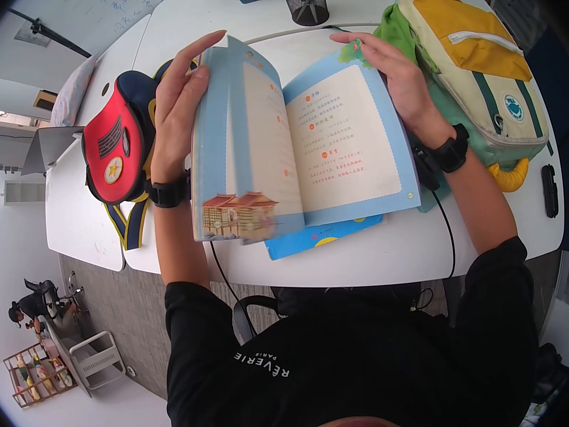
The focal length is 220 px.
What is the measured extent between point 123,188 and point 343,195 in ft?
1.365

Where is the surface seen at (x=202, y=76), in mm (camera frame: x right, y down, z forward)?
(-78, -134, 171)

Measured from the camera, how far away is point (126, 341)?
5.564 ft

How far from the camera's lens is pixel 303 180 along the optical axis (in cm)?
28.7

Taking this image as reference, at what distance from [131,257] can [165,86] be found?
0.500 metres

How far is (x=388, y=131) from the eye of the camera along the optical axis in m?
0.205

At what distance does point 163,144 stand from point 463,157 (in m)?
0.319

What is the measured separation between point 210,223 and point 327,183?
15.0cm

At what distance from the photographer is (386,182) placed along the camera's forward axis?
8.77 inches

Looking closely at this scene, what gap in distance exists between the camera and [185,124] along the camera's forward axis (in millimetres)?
175

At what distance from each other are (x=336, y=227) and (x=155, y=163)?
24.9cm

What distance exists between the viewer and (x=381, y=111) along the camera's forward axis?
0.203 metres

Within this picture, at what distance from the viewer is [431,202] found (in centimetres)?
27.5

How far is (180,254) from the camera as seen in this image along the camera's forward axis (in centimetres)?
28.8

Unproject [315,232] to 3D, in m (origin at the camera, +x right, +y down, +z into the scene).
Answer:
(0.045, 0.028, 0.310)

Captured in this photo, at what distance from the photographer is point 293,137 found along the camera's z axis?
11.22 inches

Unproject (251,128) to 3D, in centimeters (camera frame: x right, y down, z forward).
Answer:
(-2.8, -7.4, 17.8)

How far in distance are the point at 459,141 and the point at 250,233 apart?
9.13 inches
